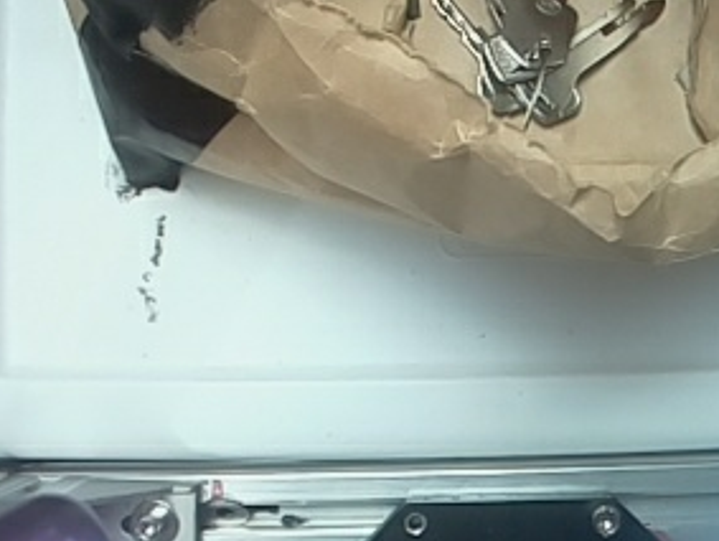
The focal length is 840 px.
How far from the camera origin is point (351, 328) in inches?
11.06

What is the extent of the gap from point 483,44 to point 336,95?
4.87 inches

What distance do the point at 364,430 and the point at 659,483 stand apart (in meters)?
0.099

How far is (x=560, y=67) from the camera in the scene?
27.7 cm

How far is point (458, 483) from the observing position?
276mm

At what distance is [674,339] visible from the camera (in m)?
0.274

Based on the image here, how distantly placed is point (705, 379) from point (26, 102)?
0.249 meters

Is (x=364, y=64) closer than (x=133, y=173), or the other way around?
(x=364, y=64)

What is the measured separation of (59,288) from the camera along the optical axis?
287 mm

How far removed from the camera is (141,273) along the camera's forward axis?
0.938 feet

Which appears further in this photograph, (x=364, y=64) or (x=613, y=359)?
(x=613, y=359)

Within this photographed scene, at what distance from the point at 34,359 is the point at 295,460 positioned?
95 mm

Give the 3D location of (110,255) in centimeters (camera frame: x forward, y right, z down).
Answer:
(28.7, -8.4, -0.5)

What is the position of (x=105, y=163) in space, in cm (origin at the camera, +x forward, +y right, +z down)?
(28.8, -8.7, -3.6)

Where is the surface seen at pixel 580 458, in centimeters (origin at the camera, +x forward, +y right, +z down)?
(27.5, 7.3, 6.2)

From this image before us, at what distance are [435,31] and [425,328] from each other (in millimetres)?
101

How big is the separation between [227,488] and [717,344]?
170 mm

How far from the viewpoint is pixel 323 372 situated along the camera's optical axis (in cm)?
28.1

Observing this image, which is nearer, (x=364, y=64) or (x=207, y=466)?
(x=364, y=64)

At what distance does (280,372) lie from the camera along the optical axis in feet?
0.924

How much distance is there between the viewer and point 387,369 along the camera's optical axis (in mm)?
280
